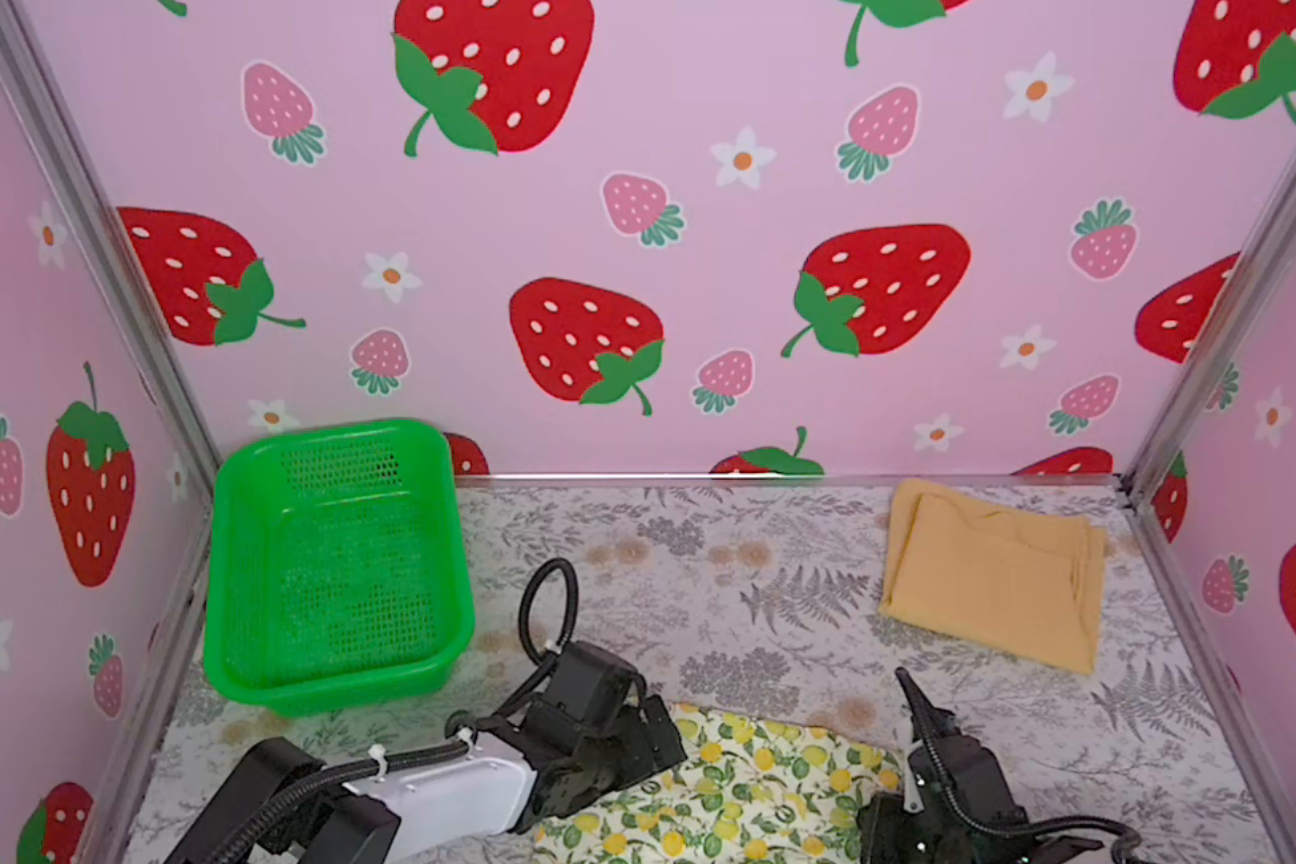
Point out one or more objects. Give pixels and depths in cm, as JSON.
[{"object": "tan yellow skirt", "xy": [1030, 584], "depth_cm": 112.0}]
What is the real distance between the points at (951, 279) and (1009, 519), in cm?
31.0
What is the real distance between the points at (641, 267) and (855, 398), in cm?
31.6
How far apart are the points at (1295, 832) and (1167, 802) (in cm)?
15.4
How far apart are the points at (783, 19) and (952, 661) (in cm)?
66.3
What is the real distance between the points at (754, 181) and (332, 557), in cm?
63.6
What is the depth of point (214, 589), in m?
1.018
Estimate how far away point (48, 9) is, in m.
0.838
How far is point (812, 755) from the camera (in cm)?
98.2
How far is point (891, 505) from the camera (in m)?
1.212
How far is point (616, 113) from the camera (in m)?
0.925
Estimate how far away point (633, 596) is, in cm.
113.3
